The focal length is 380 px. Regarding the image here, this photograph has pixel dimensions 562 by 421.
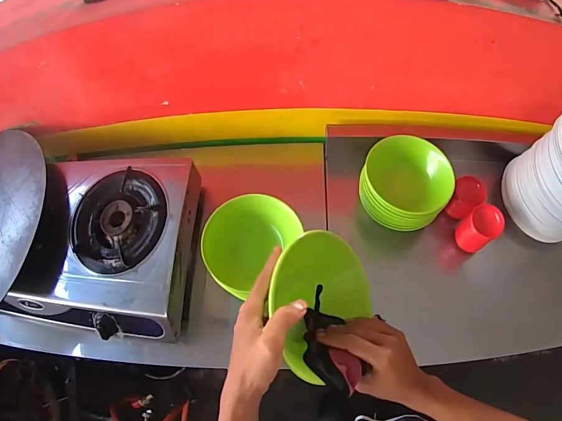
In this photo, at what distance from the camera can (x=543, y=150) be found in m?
0.604

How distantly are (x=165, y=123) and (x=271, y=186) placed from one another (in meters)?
0.304

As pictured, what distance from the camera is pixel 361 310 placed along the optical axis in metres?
0.469

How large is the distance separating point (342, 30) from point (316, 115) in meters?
0.231

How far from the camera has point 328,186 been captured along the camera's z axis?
33.07 inches

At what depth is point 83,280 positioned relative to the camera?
2.233 ft

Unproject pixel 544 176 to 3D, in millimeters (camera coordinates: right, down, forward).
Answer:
(498, -75, 603)

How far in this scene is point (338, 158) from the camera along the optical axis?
84.8 cm

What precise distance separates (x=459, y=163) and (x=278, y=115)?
0.516 meters

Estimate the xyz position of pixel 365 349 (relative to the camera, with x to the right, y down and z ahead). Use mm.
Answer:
(91, 154, 396)

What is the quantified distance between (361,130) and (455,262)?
367 millimetres

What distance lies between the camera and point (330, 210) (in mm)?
820

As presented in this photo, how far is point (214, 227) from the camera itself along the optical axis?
63.5cm

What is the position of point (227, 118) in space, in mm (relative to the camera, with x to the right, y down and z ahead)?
(-126, -212, 855)

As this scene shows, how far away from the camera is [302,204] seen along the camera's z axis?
0.843 m

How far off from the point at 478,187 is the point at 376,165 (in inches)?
9.21

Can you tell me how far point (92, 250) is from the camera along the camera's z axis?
2.295 feet
